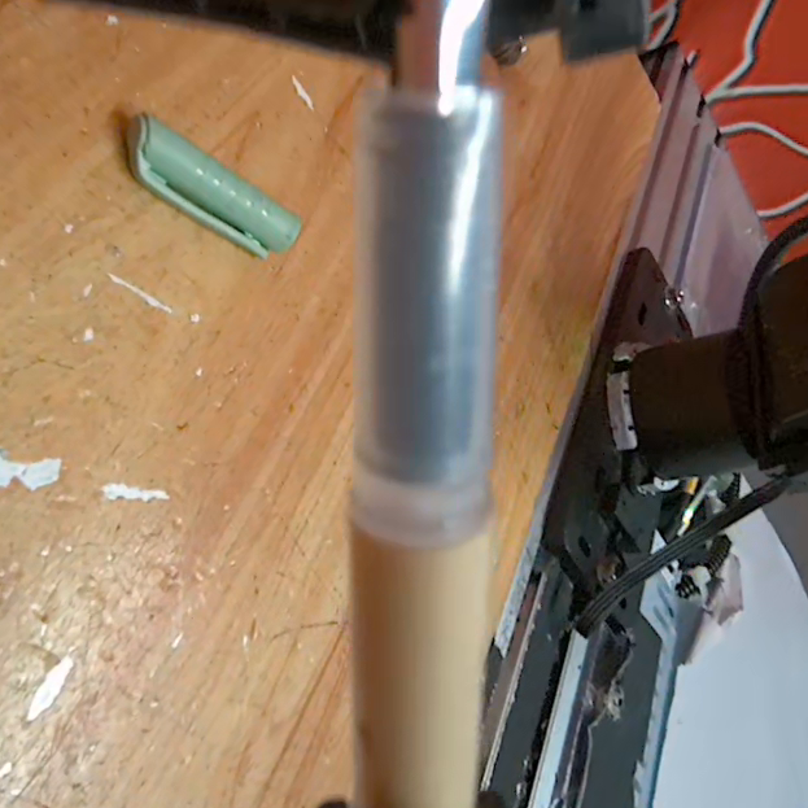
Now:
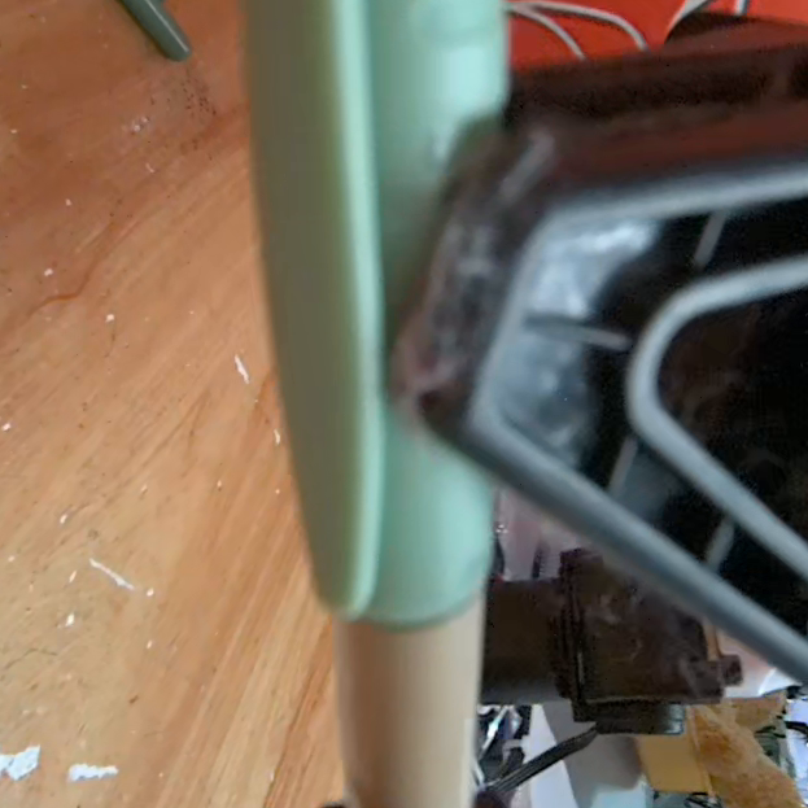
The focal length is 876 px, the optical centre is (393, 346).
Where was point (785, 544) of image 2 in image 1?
moved
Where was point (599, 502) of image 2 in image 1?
moved
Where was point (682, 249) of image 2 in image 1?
moved
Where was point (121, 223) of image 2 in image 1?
out of view
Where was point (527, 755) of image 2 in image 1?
[735, 544]
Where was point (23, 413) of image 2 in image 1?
[2, 111]
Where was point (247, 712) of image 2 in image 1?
[339, 458]
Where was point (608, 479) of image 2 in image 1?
moved
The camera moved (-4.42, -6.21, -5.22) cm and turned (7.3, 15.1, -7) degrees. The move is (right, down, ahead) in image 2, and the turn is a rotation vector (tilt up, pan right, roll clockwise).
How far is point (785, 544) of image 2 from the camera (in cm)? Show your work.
Match in image 1: it moved, so can't triangulate
Estimated depth ≈ 6.9 cm
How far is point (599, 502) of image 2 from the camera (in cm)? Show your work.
Match in image 1: it moved, so can't triangulate
Estimated depth ≈ 5.9 cm
